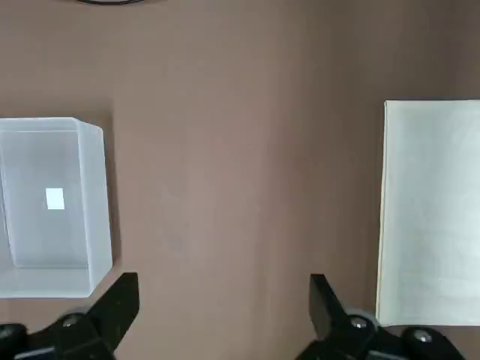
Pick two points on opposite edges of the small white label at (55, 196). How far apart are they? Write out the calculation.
Actual size ≈ 4.5 cm
Opposite edges: (55, 188), (55, 209)
Size in the image = 209 - 188 = 21 px
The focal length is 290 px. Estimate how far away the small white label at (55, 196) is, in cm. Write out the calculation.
Depth = focal length × actual size / size in the image = 290 × 4.5 / 21 = 62.1 cm
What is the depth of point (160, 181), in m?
0.604
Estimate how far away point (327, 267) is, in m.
0.617
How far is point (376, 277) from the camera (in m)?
0.617
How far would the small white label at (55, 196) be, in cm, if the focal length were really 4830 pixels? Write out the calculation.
Depth = focal length × actual size / size in the image = 4830 × 4.5 / 21 = 1035.0 cm
